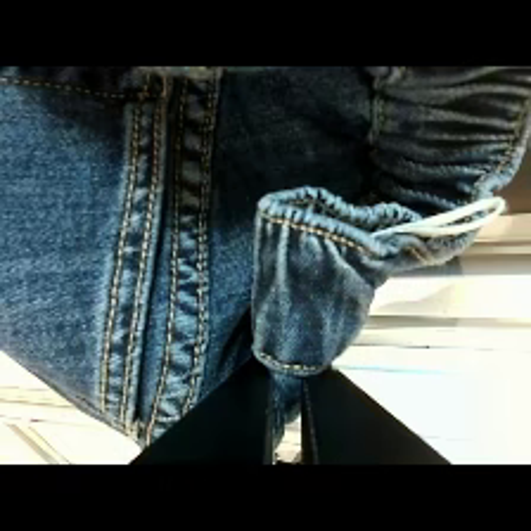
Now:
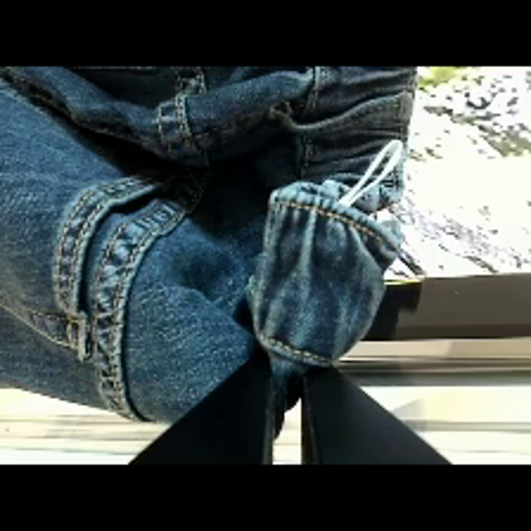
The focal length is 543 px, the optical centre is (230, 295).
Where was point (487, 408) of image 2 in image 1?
out of view
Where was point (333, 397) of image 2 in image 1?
on the gripper
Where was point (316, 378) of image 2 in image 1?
on the gripper
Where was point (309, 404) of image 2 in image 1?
on the gripper
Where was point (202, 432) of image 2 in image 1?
on the gripper
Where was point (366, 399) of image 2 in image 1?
on the gripper
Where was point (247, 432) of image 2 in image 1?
on the gripper
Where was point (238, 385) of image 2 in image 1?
on the gripper
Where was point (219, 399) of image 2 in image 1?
on the gripper
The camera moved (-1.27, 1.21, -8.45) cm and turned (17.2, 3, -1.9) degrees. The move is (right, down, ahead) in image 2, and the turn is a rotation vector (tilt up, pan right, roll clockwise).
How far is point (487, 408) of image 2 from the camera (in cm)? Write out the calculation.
Same point in image 1: out of view, so can't triangulate
Estimated depth ≈ 34.1 cm
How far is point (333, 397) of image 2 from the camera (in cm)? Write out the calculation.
Same point in image 1: it moves with the camera, so can't triangulate
Estimated depth ≈ 12.6 cm
